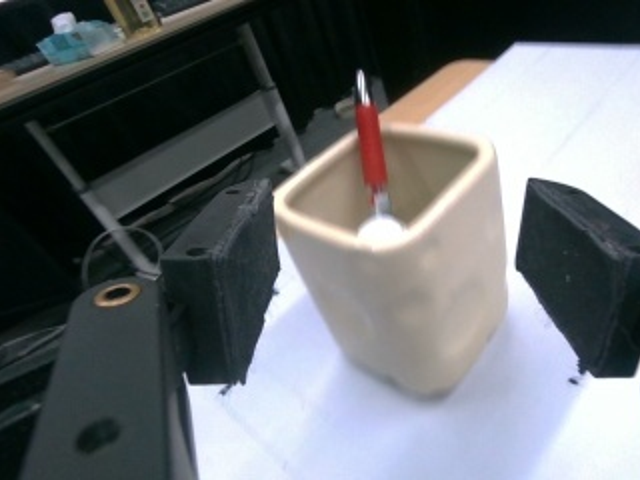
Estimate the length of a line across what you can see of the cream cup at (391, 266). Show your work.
Actual size ≈ 9.9 cm
Edge pixels: (318, 309), (501, 202)
Size in the image = √((501 − 318)² + (309 − 202)²) = 212 px
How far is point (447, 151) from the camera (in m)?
0.200
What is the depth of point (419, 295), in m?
0.166
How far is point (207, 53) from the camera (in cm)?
154.5
